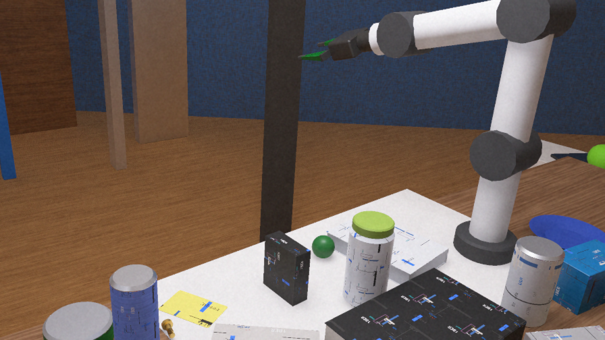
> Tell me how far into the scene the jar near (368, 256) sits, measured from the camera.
30.4 in
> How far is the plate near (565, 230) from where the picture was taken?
42.8 in
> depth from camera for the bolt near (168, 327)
28.9 in
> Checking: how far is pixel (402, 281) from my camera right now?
34.4 in
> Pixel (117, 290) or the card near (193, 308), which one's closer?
pixel (117, 290)
